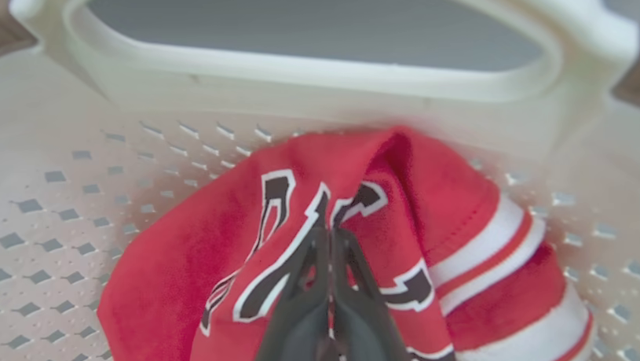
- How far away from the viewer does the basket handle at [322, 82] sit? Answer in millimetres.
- 88 mm.
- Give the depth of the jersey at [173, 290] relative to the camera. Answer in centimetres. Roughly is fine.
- 15 cm.
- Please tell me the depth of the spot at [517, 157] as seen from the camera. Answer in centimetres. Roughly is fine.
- 9 cm.
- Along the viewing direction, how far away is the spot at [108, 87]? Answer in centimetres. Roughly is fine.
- 10 cm.
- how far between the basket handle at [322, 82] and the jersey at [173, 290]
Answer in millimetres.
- 112 mm.
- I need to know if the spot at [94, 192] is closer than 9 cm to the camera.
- No.
